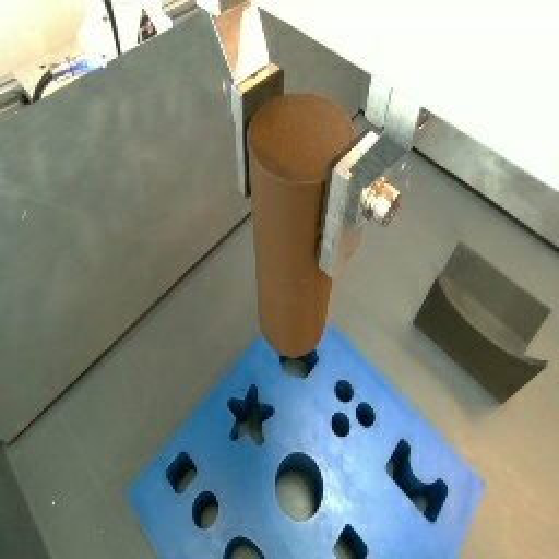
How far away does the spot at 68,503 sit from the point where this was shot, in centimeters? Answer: 33.9 cm
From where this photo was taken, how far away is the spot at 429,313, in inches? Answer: 16.3 in
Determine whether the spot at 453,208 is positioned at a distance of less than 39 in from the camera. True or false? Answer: True
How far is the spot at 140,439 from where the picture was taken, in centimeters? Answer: 36.8 cm
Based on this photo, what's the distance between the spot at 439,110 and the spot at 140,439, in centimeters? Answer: 37.9 cm
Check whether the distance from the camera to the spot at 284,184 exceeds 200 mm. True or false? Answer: False
